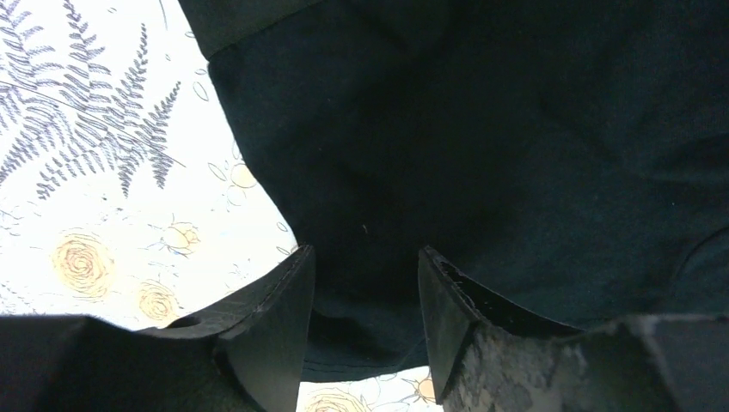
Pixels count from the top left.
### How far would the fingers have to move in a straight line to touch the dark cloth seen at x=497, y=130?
approximately 7.1 cm

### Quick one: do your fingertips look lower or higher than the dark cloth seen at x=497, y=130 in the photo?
lower

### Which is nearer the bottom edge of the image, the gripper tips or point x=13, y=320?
point x=13, y=320

